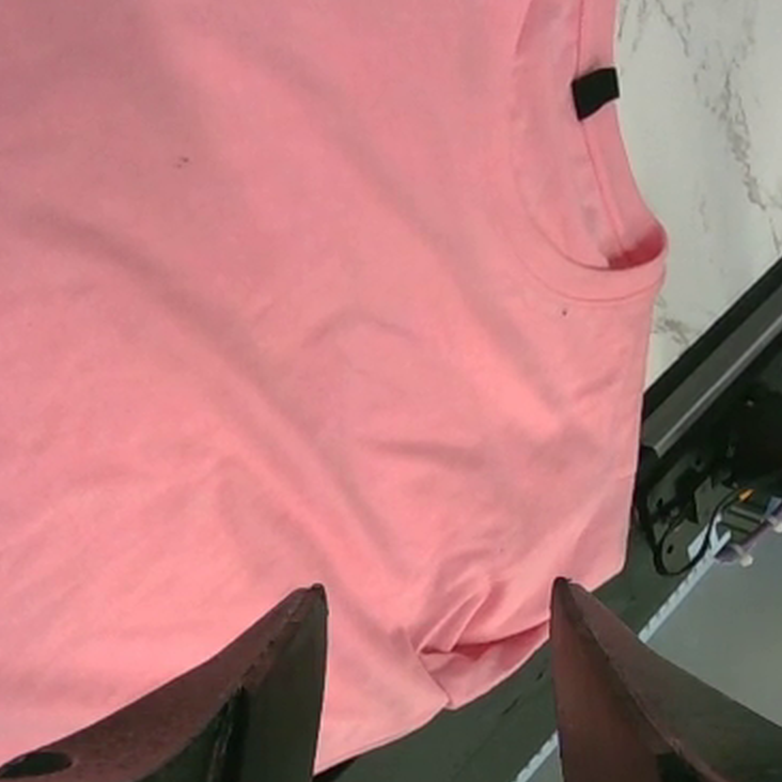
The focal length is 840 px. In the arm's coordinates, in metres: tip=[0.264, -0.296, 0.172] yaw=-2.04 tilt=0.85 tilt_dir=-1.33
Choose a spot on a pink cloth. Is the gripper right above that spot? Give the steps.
Pink cloth: pixel (182, 298)
Spot straight below the gripper: (106, 415)
Error right in the picture ≈ 0.028 m
Error up in the picture ≈ 0.035 m
Picture right, in the arm's axes = (cos(yaw), sin(yaw)) = (cos(-2.04), sin(-2.04)) = (-0.452, -0.892)
Picture up, in the arm's axes = (-sin(yaw), cos(yaw)) = (0.892, -0.452)
Move = error right · picture right + error up · picture up = 0.028 · (-0.452, -0.892) + 0.035 · (0.892, -0.452) = (0.019, -0.041) m
Target = tip + move = (0.264, -0.296) + (0.019, -0.041) = (0.283, -0.337) m
Distance to move = √(0.019² + (-0.041)²) = 0.045 m
Lined up (within 0.02 m)? 0.045 ≥ 0.02, so no
